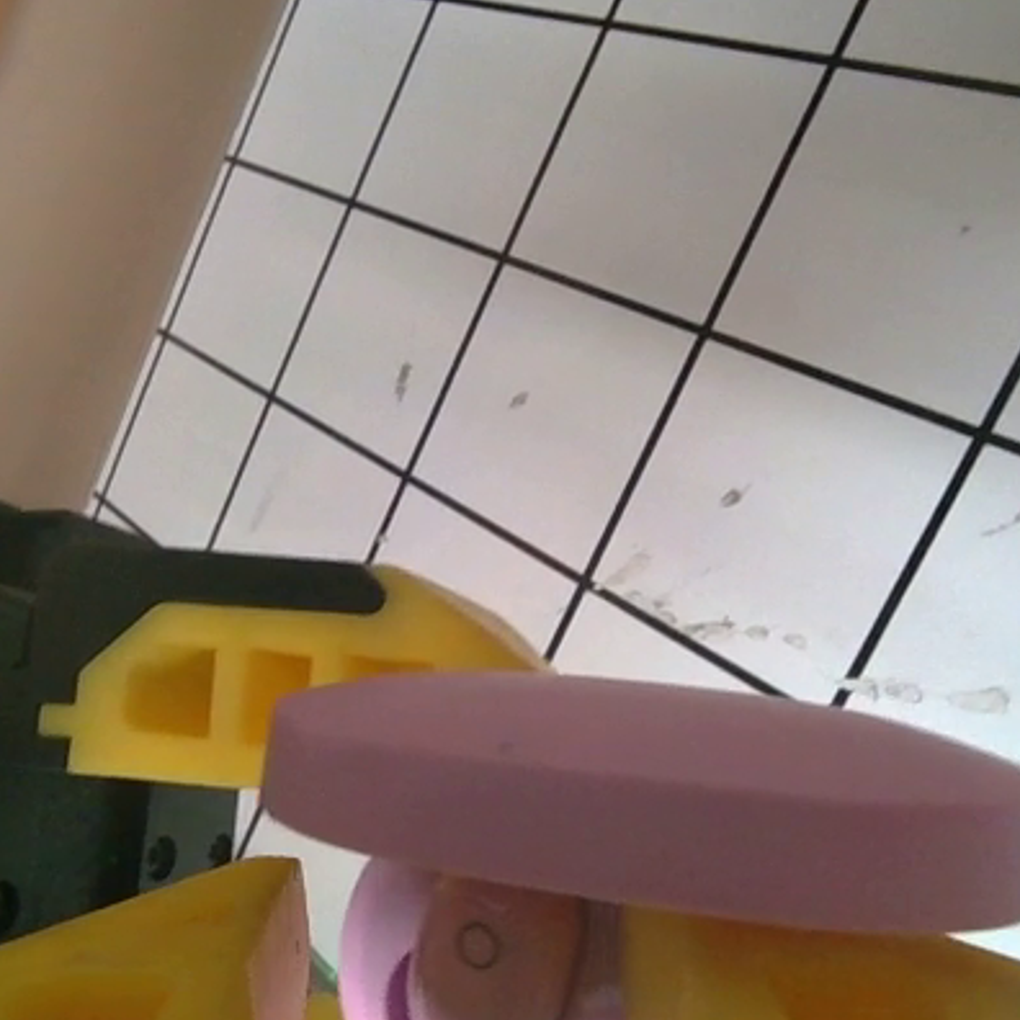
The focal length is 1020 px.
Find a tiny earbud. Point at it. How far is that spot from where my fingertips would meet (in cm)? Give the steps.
Where the fingertips would meet: at (462, 903), depth ≈ 9.3 cm
Tiny earbud: at (500, 949), depth ≈ 8.7 cm
Forward = object depth - fingertip depth = 8.7 - 9.3 = -0.6 cm
Right of the fingertips ≈ 0.3 cm
Down from the fingertips ≈ 0.2 cm
Distance = √(forward² + right² + down²) = √((-0.6)² + 0.3² + 0.2²) = 0.7 cm
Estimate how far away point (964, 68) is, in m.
0.320
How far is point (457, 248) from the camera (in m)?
0.439
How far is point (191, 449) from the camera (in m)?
0.533
